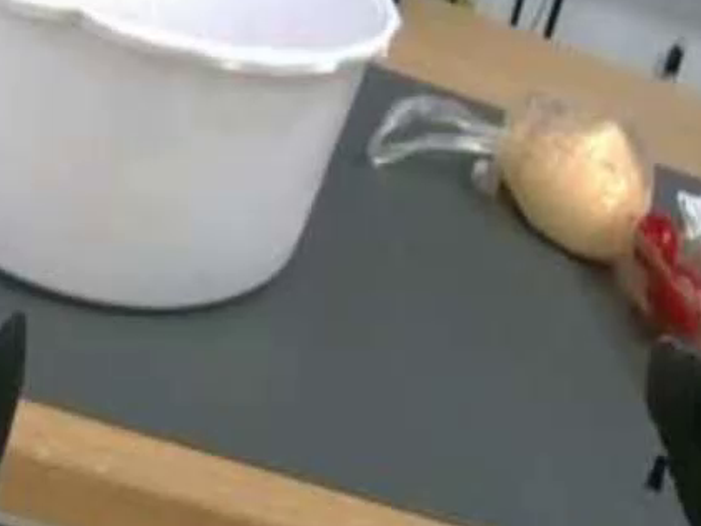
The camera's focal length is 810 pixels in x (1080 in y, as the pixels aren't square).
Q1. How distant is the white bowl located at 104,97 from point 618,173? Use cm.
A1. 31.5 centimeters.

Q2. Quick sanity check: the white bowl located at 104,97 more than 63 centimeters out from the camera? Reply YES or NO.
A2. NO.

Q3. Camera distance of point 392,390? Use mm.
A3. 338 millimeters.

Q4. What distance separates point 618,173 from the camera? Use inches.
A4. 18.9 inches.

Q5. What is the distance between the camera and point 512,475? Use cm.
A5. 32.2 centimeters.

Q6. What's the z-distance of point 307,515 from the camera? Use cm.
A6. 27.6 centimeters.

